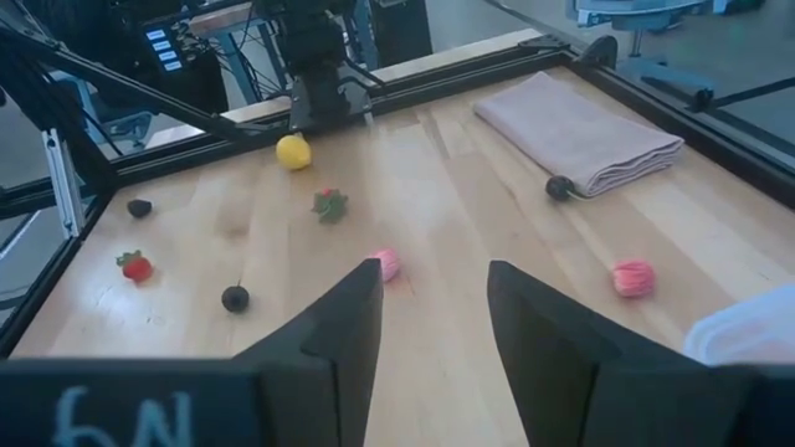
Along the tool's pointing axis, how far past the tip is the red strawberry located at (137, 266), in inches?
Answer: Around 11.6 inches
How far do I need to slide sideways to line up with the red strawberry located at (137, 266), in inches?
Answer: Left: 11.5 inches
